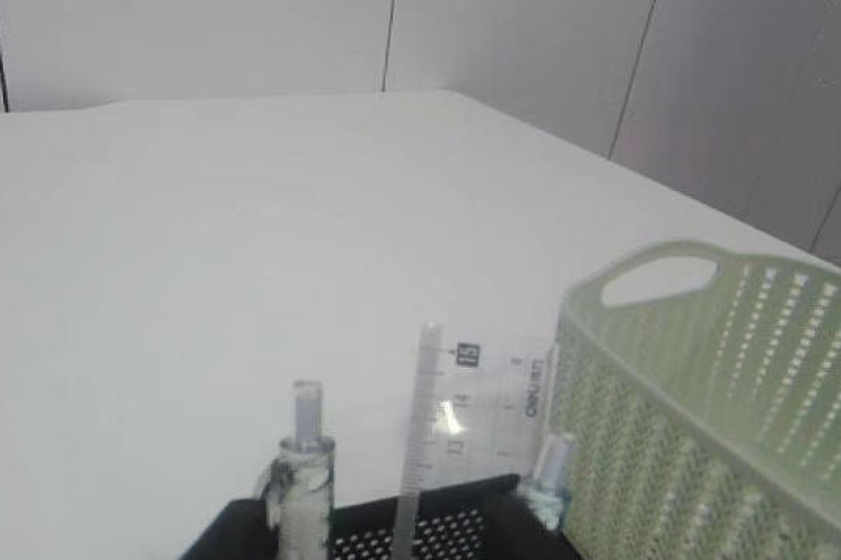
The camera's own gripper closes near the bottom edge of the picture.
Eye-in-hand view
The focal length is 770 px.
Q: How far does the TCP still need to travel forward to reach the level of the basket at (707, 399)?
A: ~23.1 cm.
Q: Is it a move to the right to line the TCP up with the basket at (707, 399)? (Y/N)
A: Y.
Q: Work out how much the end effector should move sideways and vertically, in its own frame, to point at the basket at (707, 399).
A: 15.8 cm right; 7.9 cm down.
